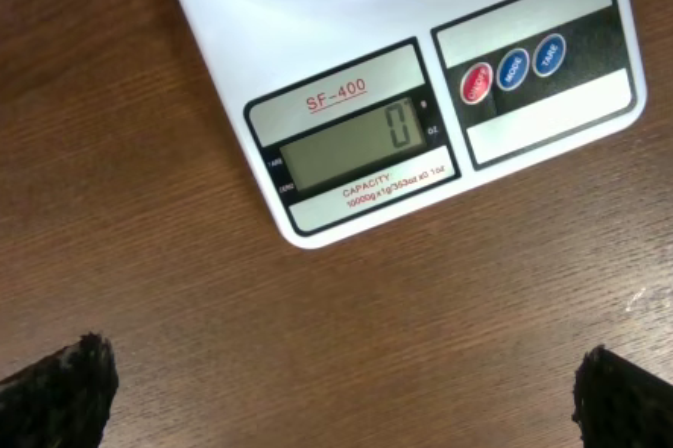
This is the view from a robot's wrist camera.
1. Along the gripper's pointing direction, would the scale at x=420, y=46 lie beyond a 30 cm advance? Reply YES or NO.
NO.
2. image from the wrist: is it up or down to get on the scale
Move the hand up.
3. Is the scale leftward or rightward of the gripper?
The answer is right.
